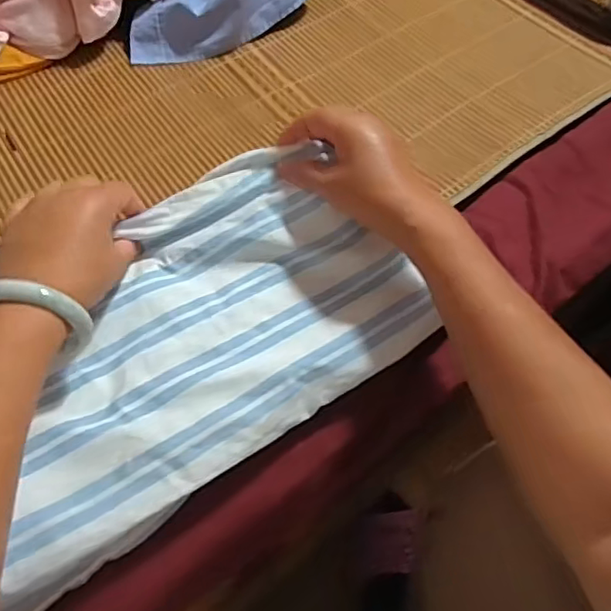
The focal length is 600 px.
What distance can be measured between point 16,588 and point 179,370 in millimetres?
147

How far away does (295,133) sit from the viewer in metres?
0.462

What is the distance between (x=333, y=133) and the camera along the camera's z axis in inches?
17.04

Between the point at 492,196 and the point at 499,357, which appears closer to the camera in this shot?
the point at 499,357

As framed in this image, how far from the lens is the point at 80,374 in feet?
1.415

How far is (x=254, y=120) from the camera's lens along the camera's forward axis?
588 mm

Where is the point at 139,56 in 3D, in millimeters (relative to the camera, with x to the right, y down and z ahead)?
(-181, -273, 617)

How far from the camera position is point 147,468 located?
1.328 ft

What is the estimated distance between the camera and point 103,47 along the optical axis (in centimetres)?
62.3

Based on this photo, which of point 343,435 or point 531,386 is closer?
point 531,386

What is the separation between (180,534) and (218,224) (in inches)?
8.75

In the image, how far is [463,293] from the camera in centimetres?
39.7

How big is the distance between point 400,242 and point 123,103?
34.3cm

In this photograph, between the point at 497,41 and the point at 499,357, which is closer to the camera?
the point at 499,357

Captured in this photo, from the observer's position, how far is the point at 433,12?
0.666 metres

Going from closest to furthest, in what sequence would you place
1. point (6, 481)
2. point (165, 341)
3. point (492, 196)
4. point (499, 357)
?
point (6, 481) → point (499, 357) → point (165, 341) → point (492, 196)

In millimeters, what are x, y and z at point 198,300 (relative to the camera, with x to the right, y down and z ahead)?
(-80, -8, 460)

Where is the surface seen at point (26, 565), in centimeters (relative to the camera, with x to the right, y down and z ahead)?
(-15.6, 14.1, 37.3)

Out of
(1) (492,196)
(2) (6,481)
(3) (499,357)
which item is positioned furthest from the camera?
(1) (492,196)

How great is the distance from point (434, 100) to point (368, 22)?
0.478ft

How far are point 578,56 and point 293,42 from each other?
31.9cm

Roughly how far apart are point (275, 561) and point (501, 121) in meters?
0.463

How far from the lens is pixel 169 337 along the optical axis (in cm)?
44.5
